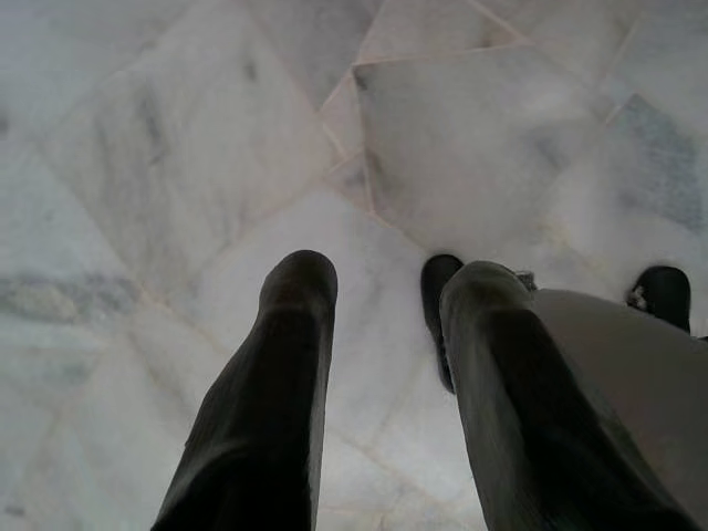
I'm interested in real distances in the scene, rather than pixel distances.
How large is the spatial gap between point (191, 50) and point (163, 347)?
1.466 ft

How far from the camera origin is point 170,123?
665 mm

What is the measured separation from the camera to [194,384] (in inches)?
26.94

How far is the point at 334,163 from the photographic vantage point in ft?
2.11

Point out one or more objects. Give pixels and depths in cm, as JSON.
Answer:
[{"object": "marble floor", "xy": [166, 143], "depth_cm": 66.8}]

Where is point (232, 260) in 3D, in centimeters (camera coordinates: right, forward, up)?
(-18.5, 66.7, 1.0)

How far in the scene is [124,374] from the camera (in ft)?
2.28

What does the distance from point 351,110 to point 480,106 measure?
18.0 cm

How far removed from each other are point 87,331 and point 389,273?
1.571 ft

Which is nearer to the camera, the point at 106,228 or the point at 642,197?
the point at 642,197

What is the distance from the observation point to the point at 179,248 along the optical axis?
67.5 cm

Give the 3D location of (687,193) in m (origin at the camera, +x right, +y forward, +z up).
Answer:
(0.444, 0.601, 0.101)

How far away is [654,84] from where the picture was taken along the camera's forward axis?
596 mm

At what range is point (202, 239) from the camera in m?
0.67

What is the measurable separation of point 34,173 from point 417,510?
778mm

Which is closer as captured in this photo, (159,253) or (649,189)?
(649,189)

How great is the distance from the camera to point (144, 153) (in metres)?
0.67
